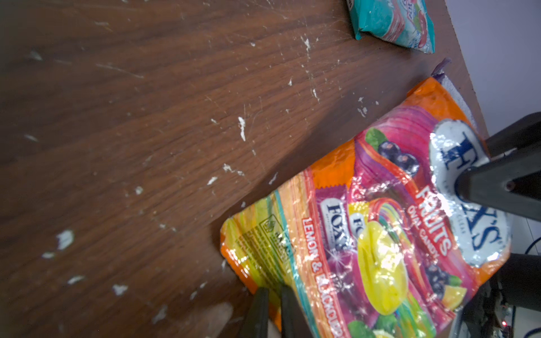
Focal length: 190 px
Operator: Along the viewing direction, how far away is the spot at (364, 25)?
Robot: 17.2 centimeters
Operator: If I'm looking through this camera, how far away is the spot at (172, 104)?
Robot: 8.9 centimeters
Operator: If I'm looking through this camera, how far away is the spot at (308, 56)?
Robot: 14.0 centimeters
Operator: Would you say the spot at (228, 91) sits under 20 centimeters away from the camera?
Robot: yes
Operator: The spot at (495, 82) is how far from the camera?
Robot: 36.9 centimeters
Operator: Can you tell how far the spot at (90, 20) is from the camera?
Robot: 7.7 centimeters
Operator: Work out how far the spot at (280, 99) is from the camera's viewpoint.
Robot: 12.1 centimeters
